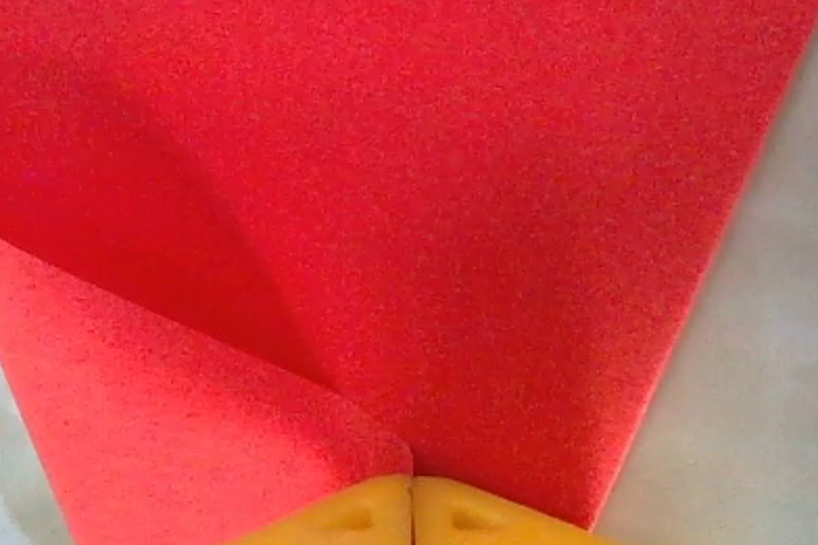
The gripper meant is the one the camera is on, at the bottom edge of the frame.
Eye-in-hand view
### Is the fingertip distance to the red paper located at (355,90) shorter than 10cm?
yep

